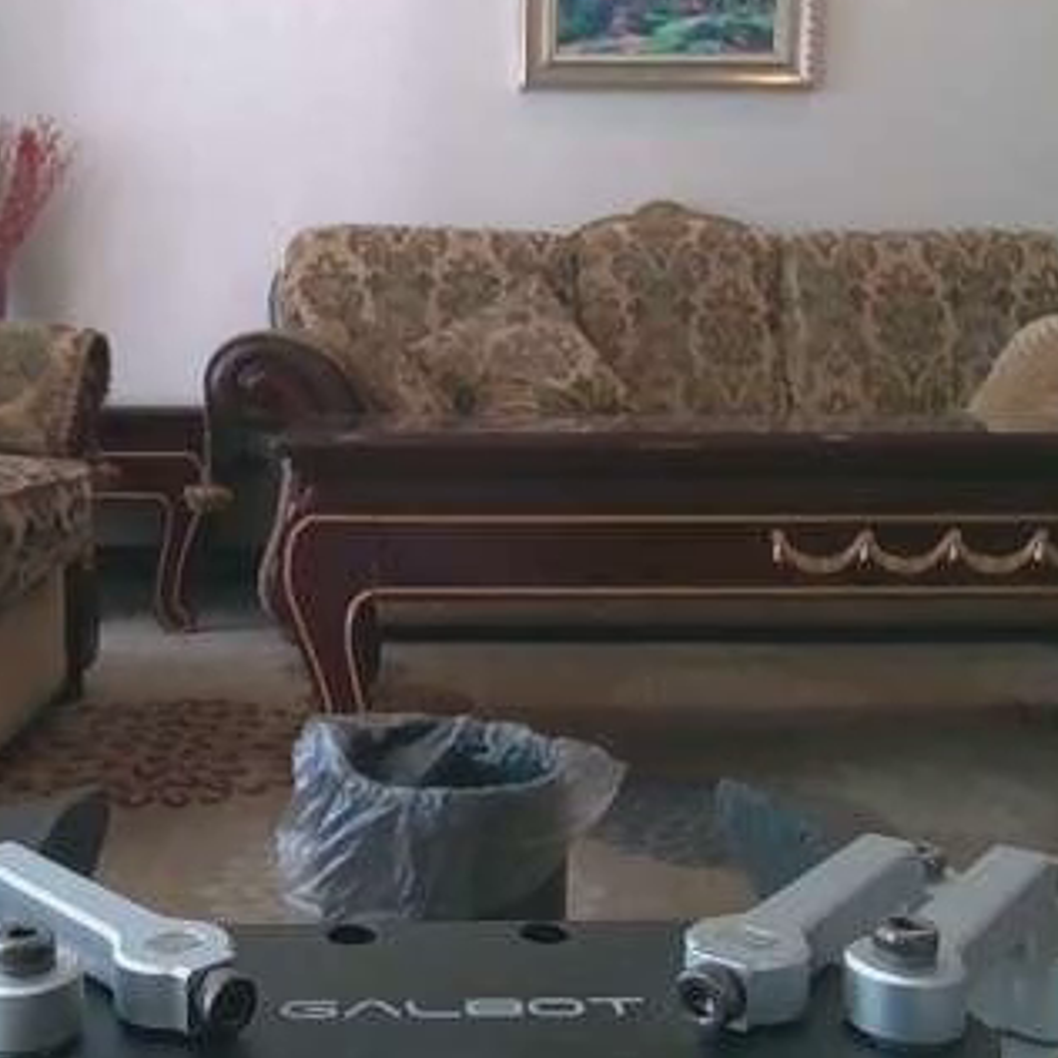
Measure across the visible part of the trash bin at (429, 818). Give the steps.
Physical span ~ 25.7 cm
Edge pixels: (286, 818), (597, 818)
Span in the image = 597 - 286 = 311 px
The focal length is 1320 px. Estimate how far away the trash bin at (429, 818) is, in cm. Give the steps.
Depth = focal length * physical span / span in the image = 1320 * 25.7 / 311 = 109.1 cm
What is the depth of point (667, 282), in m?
3.375
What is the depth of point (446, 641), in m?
2.864
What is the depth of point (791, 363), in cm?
336.3
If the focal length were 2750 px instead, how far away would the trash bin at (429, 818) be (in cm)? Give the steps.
Depth = focal length * physical span / span in the image = 2750 * 25.7 / 311 = 227.3 cm
